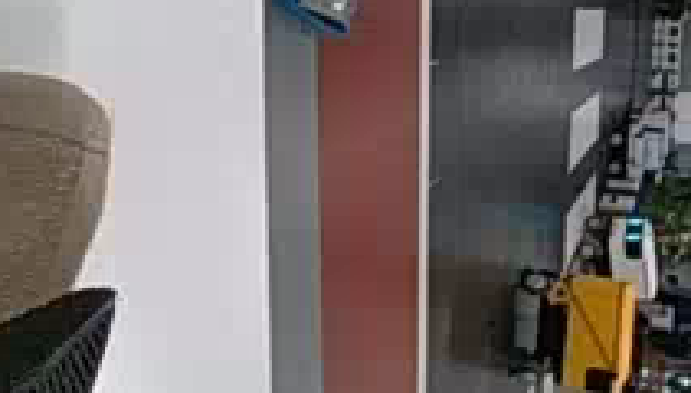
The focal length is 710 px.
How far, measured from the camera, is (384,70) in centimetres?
249.7

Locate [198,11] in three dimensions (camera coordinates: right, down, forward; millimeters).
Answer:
(-71, -90, 342)

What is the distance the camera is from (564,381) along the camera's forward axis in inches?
183.76

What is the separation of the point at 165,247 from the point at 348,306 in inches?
83.60

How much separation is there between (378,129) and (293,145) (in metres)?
0.591

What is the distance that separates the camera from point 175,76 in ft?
1.097

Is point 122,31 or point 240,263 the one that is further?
point 240,263

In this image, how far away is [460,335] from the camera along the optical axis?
3731 mm

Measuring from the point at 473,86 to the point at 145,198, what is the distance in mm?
3324

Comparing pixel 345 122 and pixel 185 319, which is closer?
pixel 185 319

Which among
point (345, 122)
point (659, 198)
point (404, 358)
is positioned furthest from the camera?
point (659, 198)

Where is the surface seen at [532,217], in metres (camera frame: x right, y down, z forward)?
(1.355, 0.149, 5.100)

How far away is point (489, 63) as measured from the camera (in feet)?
12.241

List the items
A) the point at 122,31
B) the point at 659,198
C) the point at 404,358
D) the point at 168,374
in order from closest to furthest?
the point at 122,31, the point at 168,374, the point at 404,358, the point at 659,198

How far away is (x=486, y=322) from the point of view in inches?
164.67

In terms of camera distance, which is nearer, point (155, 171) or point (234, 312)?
point (155, 171)

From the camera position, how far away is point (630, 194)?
29.035 ft

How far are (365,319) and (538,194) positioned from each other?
3057mm

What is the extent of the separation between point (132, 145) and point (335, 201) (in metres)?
1.953

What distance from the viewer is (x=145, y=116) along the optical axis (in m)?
0.323

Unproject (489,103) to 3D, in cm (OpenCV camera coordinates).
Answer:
(79.0, -51.1, 380.4)

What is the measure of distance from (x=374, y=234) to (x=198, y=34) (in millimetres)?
2242

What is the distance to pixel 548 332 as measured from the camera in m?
4.828
